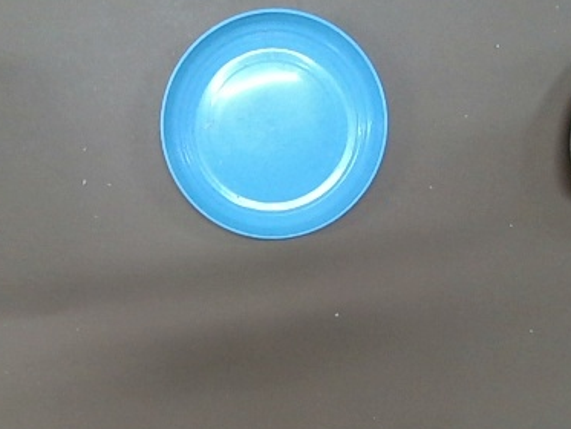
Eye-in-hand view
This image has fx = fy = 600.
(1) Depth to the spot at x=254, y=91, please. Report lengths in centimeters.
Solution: 53.2
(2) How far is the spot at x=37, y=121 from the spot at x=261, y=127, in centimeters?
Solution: 20.4
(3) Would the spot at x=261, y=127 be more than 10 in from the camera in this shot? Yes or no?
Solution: Yes.
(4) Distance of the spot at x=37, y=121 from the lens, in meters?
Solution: 0.525
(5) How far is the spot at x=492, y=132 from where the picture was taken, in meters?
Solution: 0.567
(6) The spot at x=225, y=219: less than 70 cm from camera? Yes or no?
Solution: Yes.
